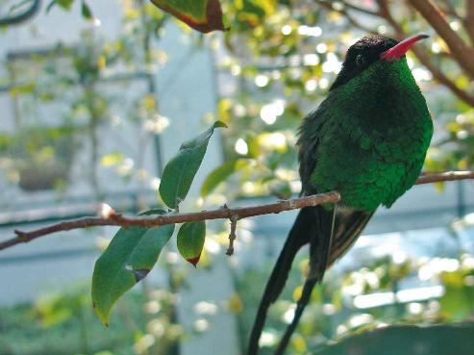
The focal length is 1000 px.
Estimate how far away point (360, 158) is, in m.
0.38
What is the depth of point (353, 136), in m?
0.38
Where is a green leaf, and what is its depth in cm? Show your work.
Location: (126, 263)
Edge pixels: (93, 306), (164, 212)
Size in the image = sqrt((164 - 93)^2 + (306 - 212)^2) = 118 px
Actual size: about 3.3 cm
Depth = focal length * actual size / size in the image = 1000 * 3.3 / 118 = 28.0 cm
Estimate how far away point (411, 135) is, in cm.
37.7
